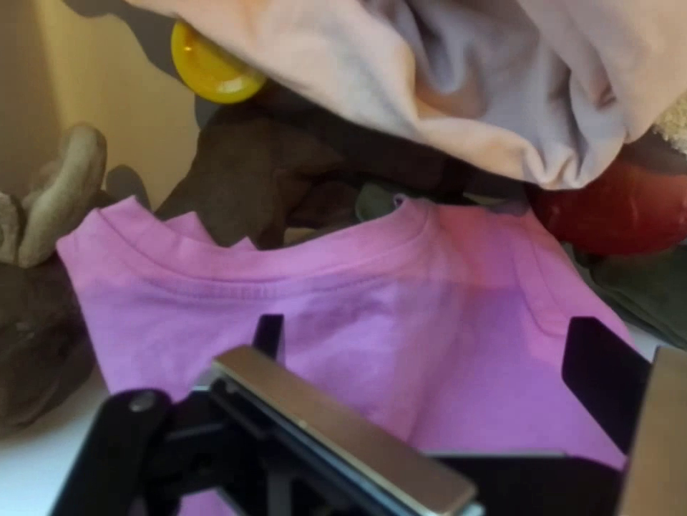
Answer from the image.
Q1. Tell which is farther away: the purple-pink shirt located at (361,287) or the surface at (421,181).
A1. the surface at (421,181)

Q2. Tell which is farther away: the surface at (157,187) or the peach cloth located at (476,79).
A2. the surface at (157,187)

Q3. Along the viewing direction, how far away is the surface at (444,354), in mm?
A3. 185 millimetres

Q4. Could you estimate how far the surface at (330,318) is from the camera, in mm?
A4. 176 millimetres

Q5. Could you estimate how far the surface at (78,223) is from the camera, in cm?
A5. 19.3 centimetres

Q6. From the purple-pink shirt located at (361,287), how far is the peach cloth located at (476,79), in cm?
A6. 7.8 centimetres

